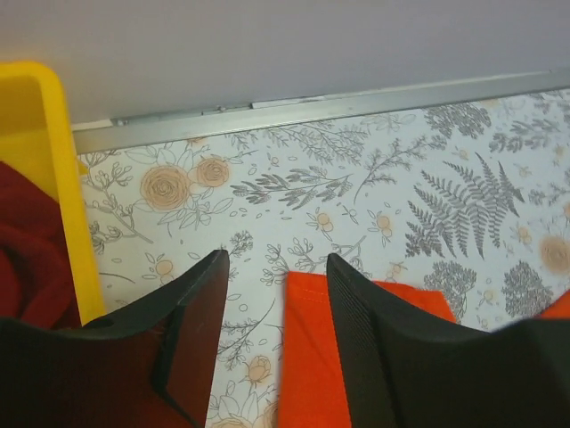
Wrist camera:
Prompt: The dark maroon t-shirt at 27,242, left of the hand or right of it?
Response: left

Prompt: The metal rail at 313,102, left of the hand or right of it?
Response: right

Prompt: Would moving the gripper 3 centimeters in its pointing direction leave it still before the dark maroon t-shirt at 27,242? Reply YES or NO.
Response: YES

